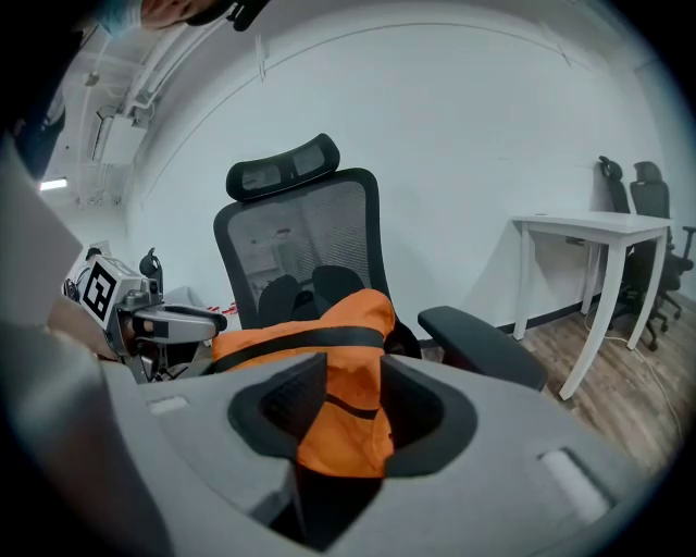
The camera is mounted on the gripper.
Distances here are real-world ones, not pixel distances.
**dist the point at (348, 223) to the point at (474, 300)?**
87.0 cm

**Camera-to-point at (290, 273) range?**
46.4 cm

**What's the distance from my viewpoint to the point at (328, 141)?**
40.0 cm

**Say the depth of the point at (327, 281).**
45.0 cm

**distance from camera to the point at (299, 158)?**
45.9 cm

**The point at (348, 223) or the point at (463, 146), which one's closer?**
the point at (348, 223)

